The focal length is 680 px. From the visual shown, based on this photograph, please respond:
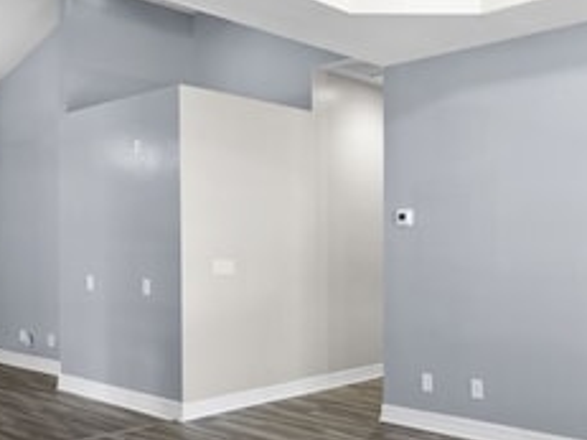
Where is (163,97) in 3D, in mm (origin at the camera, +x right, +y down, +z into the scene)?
(-1065, -1004, 5775)

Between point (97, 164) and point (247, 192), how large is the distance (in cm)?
152

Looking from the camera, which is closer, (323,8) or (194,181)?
(323,8)

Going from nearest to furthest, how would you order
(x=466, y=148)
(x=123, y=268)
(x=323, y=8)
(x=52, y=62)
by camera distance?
(x=323, y=8) → (x=466, y=148) → (x=123, y=268) → (x=52, y=62)

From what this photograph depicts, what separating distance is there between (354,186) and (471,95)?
2.28m

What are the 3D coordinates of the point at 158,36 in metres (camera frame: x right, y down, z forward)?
(-1.45, -1.98, 7.58)

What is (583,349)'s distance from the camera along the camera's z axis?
13.9 feet

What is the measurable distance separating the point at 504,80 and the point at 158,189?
2.93 meters

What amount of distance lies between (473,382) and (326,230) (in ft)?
7.83

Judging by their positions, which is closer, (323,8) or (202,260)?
(323,8)

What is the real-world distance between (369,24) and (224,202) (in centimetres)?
213

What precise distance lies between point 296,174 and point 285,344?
5.27 feet

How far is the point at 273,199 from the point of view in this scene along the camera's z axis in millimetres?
6243

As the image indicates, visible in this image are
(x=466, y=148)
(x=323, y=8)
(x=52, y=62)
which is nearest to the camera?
(x=323, y=8)

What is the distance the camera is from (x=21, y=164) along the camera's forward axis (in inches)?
341

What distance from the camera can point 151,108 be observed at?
5.91 m

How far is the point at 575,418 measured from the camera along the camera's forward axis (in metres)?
4.25

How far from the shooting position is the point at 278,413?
18.5 ft

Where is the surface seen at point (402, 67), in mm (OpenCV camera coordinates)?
(871, -1183, 5328)

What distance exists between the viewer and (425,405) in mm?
5098

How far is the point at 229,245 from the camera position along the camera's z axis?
590cm

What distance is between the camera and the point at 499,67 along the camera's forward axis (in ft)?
15.6
